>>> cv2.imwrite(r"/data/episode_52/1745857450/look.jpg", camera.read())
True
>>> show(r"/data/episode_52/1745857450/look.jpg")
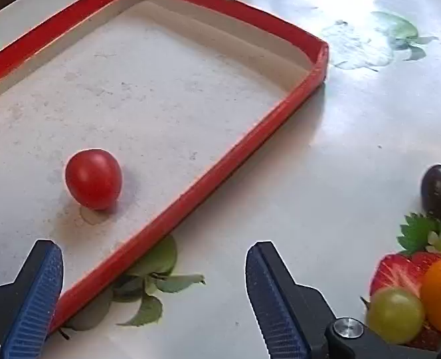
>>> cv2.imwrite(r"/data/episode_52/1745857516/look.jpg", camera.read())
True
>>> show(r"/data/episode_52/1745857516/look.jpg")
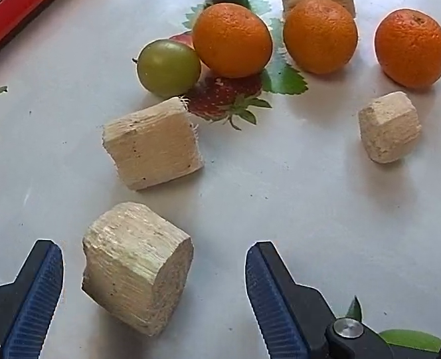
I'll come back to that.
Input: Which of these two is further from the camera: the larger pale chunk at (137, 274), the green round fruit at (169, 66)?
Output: The green round fruit
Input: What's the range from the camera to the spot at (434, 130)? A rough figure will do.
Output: 164 millimetres
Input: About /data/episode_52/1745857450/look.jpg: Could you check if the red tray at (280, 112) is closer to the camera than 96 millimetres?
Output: No
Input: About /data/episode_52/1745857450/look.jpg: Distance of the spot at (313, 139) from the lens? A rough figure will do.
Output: 242 millimetres
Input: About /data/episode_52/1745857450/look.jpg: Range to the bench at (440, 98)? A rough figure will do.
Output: 250 millimetres
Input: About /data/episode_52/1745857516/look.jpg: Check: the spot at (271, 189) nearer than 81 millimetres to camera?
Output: No
